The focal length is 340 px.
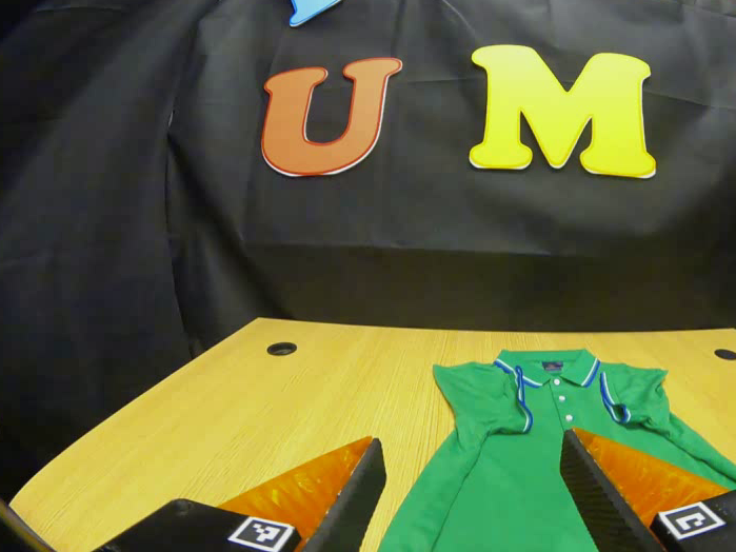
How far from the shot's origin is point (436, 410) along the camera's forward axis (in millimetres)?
384

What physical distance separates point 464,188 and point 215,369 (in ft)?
1.81

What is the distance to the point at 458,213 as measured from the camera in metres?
0.56

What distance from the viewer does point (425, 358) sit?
20.58 inches

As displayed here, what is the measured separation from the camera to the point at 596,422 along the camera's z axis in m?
0.29

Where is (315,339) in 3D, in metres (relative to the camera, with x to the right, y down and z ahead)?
(-0.102, 0.131, 0.617)

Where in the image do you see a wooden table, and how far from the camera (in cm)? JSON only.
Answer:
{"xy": [222, 409], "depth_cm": 40.3}

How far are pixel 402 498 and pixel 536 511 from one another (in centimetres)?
12.3

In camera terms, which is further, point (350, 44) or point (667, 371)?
point (350, 44)

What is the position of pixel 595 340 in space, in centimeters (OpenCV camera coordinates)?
(41.0, 13.8, 50.6)

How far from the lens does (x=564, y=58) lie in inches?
16.95

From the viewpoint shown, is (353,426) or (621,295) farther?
(621,295)

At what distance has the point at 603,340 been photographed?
19.57 inches

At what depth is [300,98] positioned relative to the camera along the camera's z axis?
59.8cm

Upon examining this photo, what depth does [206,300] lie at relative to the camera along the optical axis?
737 millimetres

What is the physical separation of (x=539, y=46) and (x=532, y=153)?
0.868 ft

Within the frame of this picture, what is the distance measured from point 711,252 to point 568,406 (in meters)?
0.49
